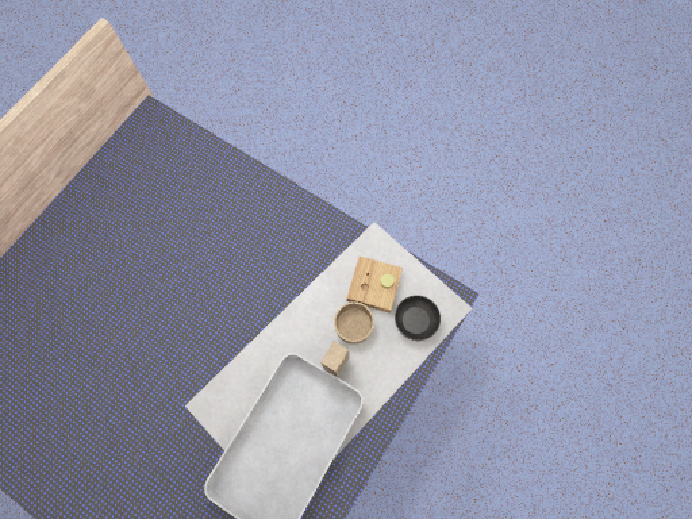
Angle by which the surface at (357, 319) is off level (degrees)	1
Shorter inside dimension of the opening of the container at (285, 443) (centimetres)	18
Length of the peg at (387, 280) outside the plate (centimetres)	2
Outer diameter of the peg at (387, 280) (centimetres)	3
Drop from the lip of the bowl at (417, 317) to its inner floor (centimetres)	3
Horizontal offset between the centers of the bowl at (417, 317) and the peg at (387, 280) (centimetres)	10
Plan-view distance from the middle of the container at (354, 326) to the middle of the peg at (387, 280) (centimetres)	11
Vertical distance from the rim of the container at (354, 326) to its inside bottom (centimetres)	4
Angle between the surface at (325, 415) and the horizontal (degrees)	0
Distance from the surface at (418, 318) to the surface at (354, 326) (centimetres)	14
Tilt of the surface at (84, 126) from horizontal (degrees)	90
